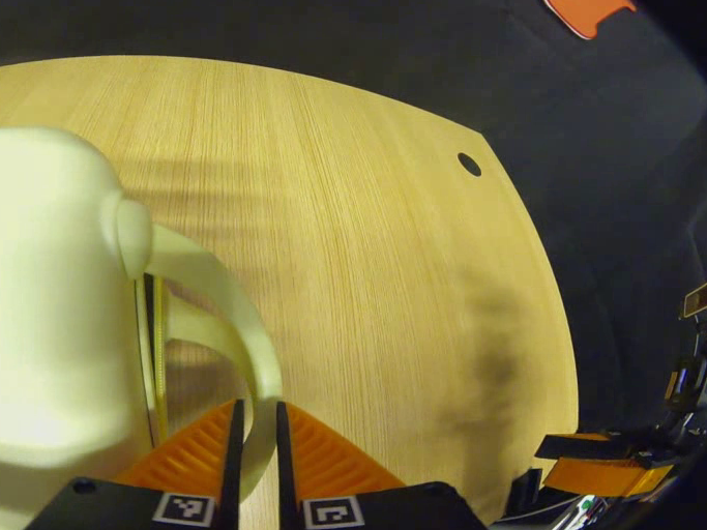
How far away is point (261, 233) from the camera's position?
31.1 centimetres

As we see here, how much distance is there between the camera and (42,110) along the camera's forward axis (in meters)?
0.239

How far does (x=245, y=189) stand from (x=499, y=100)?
48.6cm

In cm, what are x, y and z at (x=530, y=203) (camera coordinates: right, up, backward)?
(58.1, 21.5, -94.1)

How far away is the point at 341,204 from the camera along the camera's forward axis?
1.242 ft

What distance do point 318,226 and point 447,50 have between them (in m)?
0.356

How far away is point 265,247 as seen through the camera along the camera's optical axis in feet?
0.999

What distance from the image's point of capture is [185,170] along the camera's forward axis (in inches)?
12.32

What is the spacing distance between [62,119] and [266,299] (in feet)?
1.202

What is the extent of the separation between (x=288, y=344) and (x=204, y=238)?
0.438 ft

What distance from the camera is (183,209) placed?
0.942 ft

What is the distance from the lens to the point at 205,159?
331mm

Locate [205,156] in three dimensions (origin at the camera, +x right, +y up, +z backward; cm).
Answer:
(-16.3, 14.4, -33.4)

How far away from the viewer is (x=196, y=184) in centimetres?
31.0

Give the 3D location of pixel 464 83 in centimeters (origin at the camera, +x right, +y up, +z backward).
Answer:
(20.5, 32.8, -45.0)

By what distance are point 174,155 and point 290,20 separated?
24.9 cm

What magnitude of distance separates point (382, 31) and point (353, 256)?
0.338m

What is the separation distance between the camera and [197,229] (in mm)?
282
